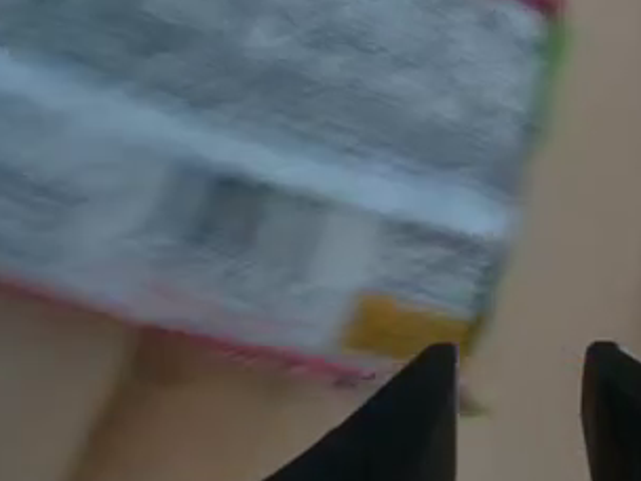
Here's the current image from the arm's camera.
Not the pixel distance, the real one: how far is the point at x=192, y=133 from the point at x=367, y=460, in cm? approx. 8.1 centimetres
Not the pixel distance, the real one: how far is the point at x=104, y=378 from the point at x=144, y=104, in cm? approx. 6.0 centimetres
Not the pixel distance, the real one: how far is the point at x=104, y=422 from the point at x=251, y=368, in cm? approx. 3.2 centimetres
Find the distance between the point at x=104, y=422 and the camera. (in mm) approx. 153 millimetres
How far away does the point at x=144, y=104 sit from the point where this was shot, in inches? approx. 5.1 inches
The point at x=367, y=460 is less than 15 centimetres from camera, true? yes
